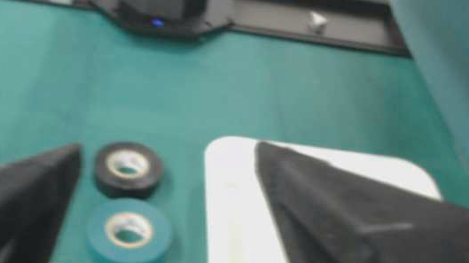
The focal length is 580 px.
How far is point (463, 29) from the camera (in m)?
0.724
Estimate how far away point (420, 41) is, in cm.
83.3
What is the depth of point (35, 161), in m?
0.129
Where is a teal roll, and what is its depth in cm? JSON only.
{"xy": [128, 232], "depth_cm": 49.1}
